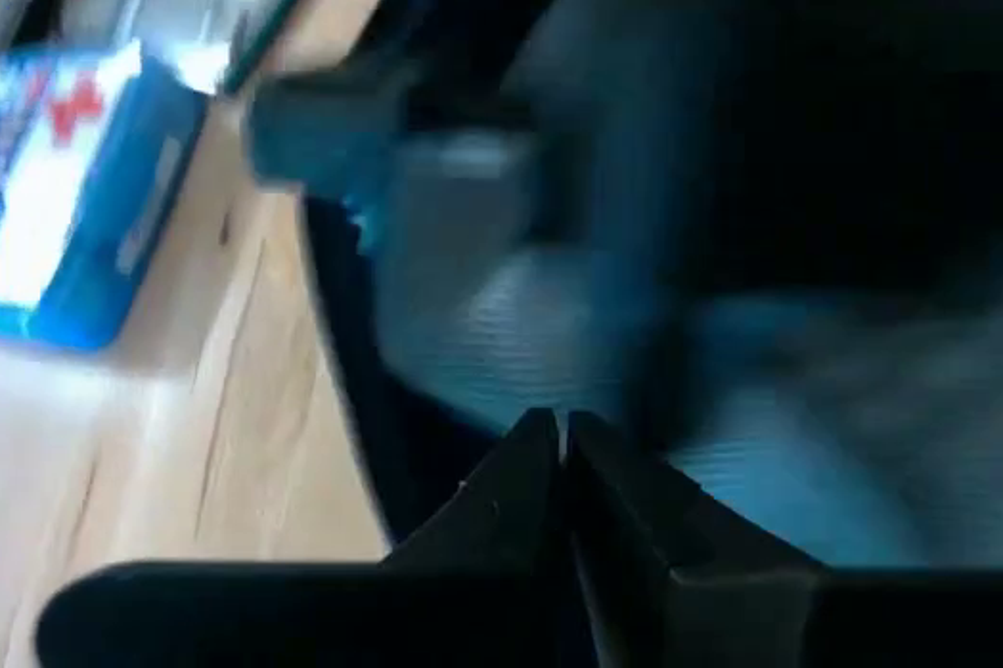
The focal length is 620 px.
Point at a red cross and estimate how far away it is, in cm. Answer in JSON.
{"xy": [71, 110], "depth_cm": 31.2}
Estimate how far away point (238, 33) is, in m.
0.351
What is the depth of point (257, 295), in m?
0.290
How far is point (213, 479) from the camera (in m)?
0.263
